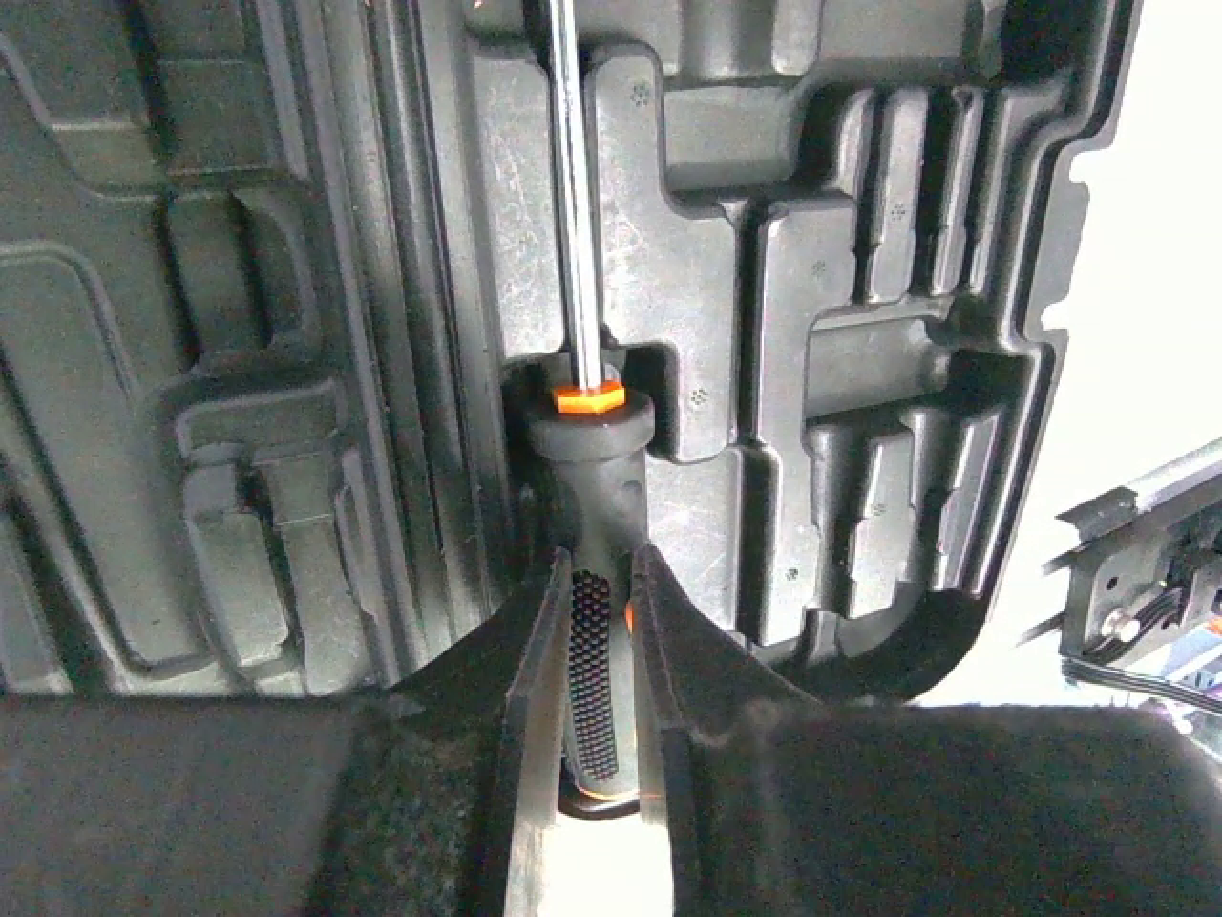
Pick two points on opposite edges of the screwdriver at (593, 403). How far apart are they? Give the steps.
Real size ≈ 1.8 cm
Edges: (550, 403), (650, 403)
Size in the image = 650 - 550 = 100 px
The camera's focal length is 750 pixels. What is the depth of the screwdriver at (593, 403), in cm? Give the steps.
Distance = focal length · real size / size in the image = 750 · 1.8 / 100 = 13.5 cm
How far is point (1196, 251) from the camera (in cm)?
23.5
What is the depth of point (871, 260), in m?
0.166
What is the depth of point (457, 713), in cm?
7.1
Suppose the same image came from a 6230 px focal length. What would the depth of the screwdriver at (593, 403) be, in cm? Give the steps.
Distance = focal length · real size / size in the image = 6230 · 1.8 / 100 = 112.1 cm
